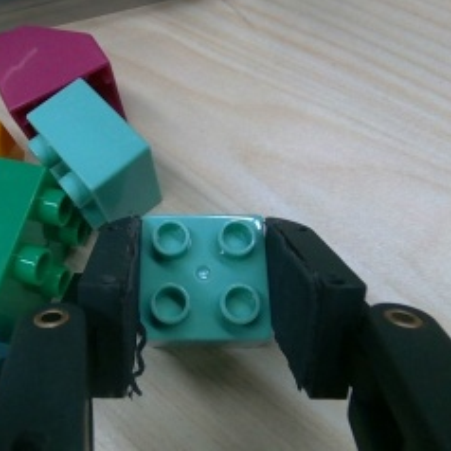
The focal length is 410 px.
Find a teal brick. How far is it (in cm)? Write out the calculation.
Position in the image: (90, 146)
Edge pixels: (61, 184), (130, 129)
Apparent size = sqrt((130 - 61)**2 + (184 - 129)**2) = 88 px
True size ~ 2.3 cm
Depth = focal length * true size / apparent size = 410 * 2.3 / 88 = 10.7 cm
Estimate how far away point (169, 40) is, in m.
0.158
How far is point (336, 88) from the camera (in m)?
0.143
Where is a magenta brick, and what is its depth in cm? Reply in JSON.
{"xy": [36, 57], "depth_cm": 11.9}
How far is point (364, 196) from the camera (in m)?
0.127
